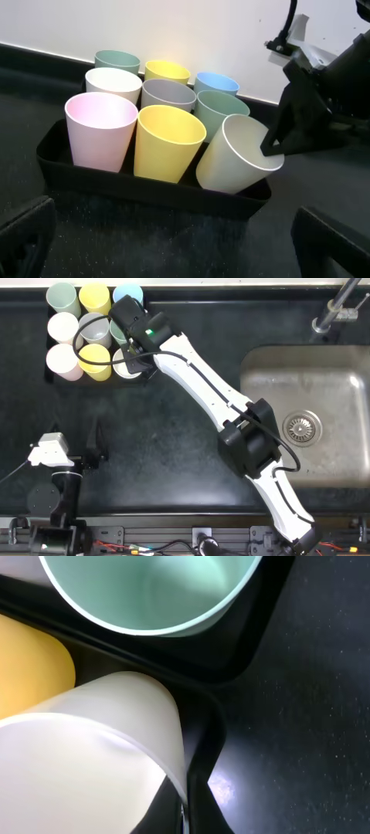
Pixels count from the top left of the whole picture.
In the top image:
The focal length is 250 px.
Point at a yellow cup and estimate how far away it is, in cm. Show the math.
Location: (167, 143)
Edges: (135, 137), (198, 149)
Apparent size = √((198 − 135)² + (149 − 137)²) = 64 px
Actual size ≈ 7.2 cm
Distance = focal length × actual size ÷ apparent size = 250 × 7.2 ÷ 64 = 28.1 cm
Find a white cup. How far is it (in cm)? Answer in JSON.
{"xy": [236, 155], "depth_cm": 25.9}
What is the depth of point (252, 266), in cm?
25.6
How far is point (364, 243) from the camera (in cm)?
6.4
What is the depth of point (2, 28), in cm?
50.1
